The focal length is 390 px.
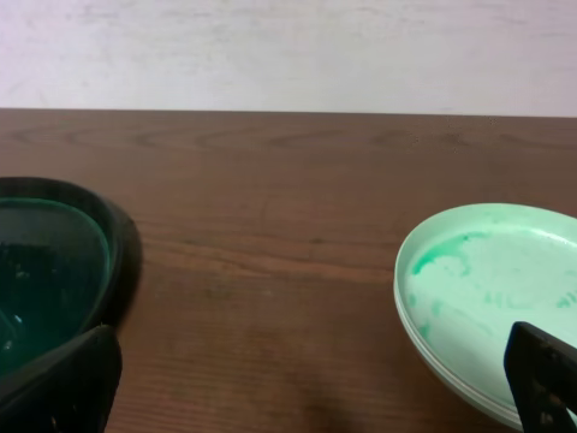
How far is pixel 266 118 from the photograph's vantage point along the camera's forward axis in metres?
0.583

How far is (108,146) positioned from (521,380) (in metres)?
0.554

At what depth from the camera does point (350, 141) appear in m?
0.507

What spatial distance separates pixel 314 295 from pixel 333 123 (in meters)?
0.322

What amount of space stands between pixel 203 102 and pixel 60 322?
415 mm

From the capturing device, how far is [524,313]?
258mm

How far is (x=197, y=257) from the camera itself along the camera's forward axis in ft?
1.135

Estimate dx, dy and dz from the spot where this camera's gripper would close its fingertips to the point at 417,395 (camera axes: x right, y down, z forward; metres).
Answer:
(0.074, 0.074, 0.137)

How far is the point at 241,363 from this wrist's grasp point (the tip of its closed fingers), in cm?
18.0

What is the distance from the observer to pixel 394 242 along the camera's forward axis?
1.132 feet

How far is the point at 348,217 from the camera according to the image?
1.242 feet

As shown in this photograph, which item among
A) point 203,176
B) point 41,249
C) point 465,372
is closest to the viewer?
point 465,372

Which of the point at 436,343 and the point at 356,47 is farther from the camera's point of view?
the point at 356,47

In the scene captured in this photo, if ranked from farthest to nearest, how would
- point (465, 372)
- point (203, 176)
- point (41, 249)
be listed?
point (203, 176) > point (41, 249) > point (465, 372)

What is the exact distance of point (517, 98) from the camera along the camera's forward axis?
0.530 metres

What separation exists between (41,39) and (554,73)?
0.744 m

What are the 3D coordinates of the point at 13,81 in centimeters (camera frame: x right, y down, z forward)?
(-45.1, -22.3, 65.5)

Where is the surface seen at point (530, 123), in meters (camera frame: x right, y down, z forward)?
(0.338, -0.130, 0.524)

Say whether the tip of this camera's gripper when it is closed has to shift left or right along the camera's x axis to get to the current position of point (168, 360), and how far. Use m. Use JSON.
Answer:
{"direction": "left", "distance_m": 0.084}

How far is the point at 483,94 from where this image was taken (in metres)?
0.536

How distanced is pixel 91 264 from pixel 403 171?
0.330 m

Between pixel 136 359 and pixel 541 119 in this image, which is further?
pixel 541 119

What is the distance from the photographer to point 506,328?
0.821 feet

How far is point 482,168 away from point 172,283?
0.354 metres

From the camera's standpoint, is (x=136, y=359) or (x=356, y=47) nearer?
(x=136, y=359)

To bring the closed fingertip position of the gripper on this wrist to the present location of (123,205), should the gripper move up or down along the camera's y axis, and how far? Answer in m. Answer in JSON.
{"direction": "up", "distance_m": 0.047}

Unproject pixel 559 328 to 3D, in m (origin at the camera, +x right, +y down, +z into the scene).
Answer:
(0.178, 0.074, 0.247)
